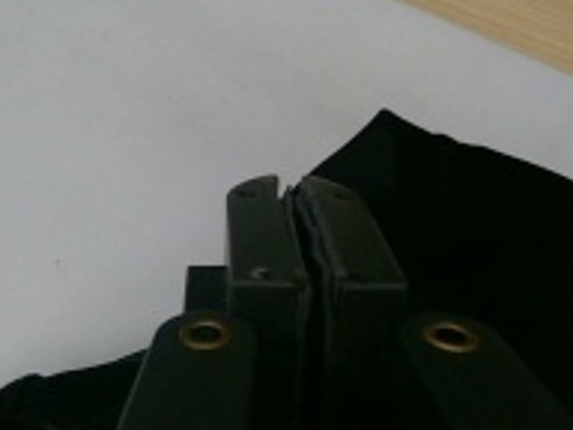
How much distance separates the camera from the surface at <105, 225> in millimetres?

approx. 171mm

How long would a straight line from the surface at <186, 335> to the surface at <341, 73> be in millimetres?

approx. 136mm

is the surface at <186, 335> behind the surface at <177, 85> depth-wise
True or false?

false

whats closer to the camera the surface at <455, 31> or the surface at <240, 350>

the surface at <240, 350>

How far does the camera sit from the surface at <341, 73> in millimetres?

approx. 192mm

